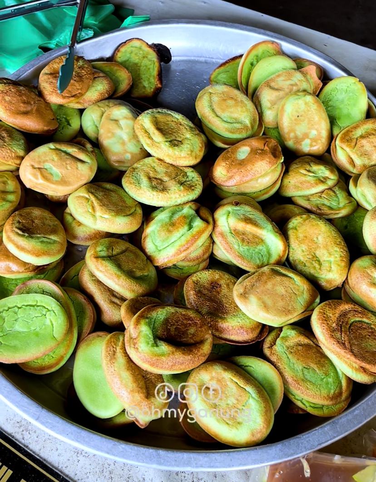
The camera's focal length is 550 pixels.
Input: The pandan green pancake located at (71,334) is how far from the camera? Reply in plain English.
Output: Roughly 450 mm from the viewpoint.
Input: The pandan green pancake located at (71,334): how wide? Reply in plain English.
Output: Roughly 56 mm.
